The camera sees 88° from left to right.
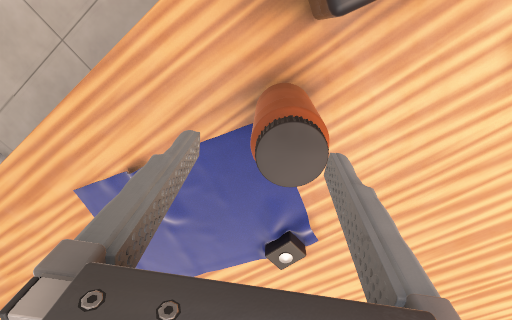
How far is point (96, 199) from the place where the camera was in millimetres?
393

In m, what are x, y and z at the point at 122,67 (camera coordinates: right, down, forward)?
(-0.154, -0.107, 0.306)

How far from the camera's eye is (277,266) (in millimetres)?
401

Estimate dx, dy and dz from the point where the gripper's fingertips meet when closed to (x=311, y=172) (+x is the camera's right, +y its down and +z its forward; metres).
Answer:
(0.038, 0.014, 0.038)

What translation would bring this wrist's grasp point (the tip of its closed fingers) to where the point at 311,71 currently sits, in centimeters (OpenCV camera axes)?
(5.7, -9.5, 12.8)

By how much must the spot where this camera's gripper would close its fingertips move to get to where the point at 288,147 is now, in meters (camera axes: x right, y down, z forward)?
(0.020, -0.005, 0.030)

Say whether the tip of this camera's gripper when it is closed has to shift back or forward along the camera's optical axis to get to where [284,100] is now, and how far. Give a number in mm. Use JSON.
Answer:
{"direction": "forward", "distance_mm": 57}

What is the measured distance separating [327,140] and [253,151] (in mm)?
61

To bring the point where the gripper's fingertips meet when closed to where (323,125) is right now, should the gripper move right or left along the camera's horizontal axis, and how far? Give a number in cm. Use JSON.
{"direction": "right", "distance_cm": 4.9}

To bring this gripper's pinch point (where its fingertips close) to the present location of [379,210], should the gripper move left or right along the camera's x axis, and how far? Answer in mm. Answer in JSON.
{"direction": "right", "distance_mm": 48}

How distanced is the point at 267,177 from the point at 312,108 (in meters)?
0.070

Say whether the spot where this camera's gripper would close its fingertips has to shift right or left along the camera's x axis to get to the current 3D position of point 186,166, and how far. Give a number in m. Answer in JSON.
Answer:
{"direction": "left", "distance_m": 0.042}

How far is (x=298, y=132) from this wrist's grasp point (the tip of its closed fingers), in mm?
39

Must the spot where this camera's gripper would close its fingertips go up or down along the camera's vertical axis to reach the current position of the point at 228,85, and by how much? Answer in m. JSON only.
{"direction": "up", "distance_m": 0.083}

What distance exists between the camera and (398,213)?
0.375m

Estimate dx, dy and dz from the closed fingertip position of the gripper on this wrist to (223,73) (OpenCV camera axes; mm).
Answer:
(-42, -95, 135)

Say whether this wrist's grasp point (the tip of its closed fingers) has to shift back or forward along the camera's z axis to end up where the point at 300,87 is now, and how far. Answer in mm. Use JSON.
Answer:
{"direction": "forward", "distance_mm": 137}

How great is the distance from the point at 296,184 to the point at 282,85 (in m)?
0.124

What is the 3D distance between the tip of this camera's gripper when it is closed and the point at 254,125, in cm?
6.1

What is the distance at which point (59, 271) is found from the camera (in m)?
0.065
